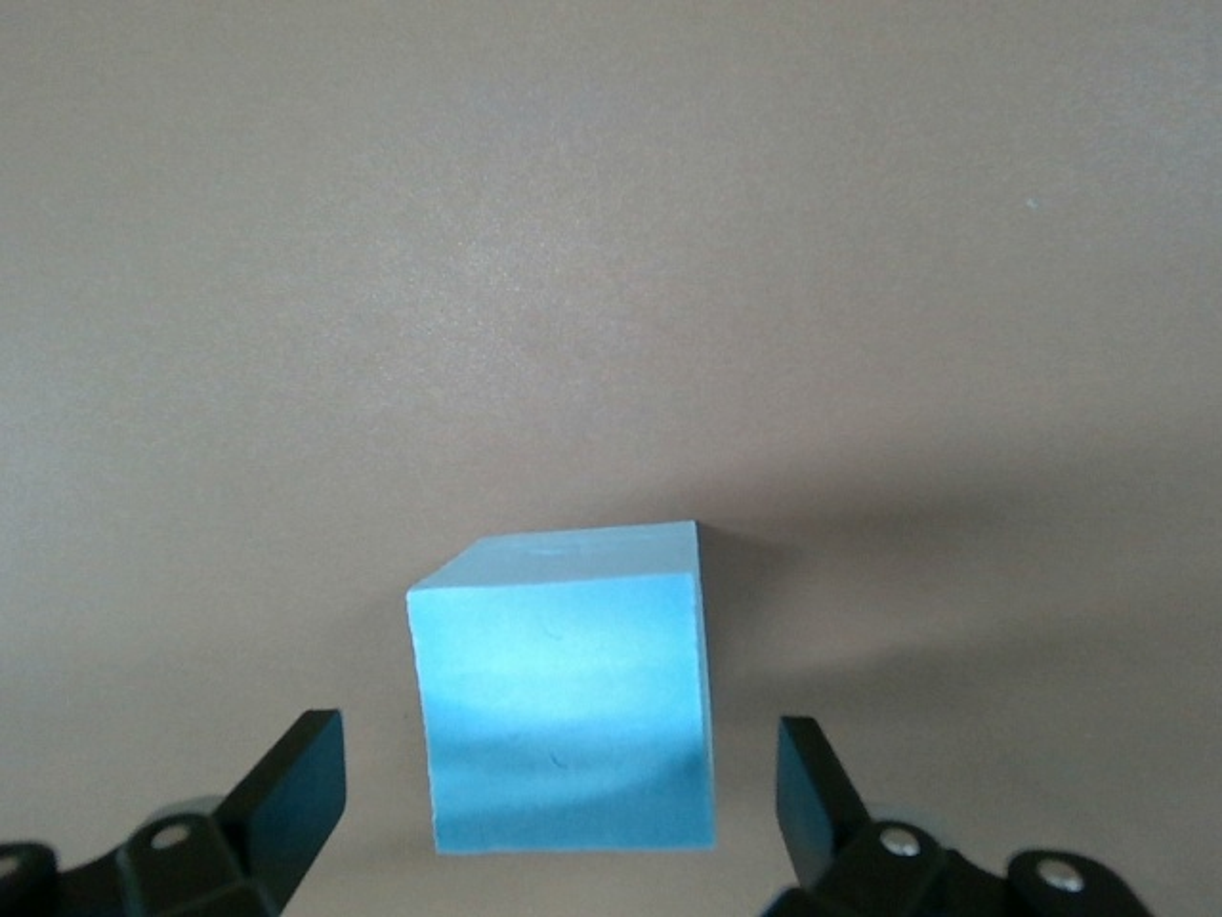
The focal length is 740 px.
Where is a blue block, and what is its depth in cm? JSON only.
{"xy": [562, 688], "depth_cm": 14.6}
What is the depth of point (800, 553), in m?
0.205
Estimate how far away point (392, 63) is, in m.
0.206
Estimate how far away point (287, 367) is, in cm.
21.6
